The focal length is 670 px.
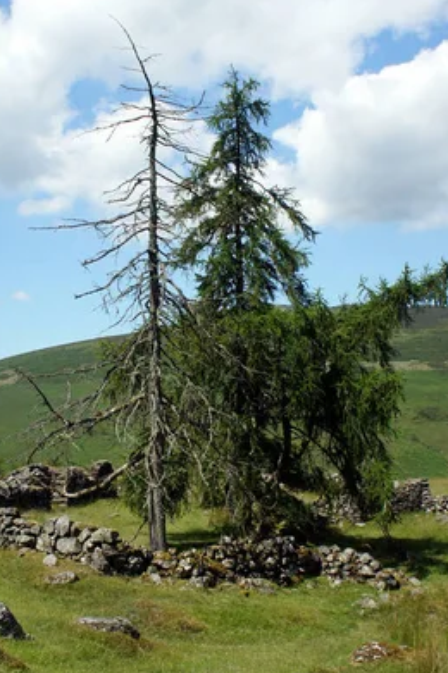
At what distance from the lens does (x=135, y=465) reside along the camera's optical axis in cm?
2235

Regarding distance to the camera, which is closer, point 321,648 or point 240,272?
point 321,648

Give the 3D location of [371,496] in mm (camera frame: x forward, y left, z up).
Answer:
(23102, -4893, -5343)

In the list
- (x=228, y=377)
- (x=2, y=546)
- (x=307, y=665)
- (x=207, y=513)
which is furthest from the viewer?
(x=207, y=513)

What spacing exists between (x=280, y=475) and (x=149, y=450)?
23.2 ft

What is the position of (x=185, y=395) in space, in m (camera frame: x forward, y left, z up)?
(20.47, 1.19, -1.77)

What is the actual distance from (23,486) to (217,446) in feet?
40.1

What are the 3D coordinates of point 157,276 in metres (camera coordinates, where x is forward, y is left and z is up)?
(20.27, 2.02, 1.83)

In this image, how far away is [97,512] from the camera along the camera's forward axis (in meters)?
30.8

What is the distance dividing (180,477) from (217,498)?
1.75m

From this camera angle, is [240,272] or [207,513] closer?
[240,272]

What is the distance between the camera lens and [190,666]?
40.7 feet

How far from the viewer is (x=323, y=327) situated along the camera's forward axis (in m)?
24.8

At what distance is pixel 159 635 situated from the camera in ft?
47.8

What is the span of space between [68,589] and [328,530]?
545 inches

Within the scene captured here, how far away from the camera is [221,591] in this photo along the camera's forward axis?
18.6 m

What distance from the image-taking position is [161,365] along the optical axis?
68.4 ft

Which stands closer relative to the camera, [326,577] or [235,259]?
[326,577]

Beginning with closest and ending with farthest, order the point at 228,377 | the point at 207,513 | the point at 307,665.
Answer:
the point at 307,665 < the point at 228,377 < the point at 207,513

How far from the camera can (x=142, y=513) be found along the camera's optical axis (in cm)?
2379

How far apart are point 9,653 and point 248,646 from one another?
556 cm

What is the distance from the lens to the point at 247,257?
2529cm

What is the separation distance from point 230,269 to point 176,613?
1317cm
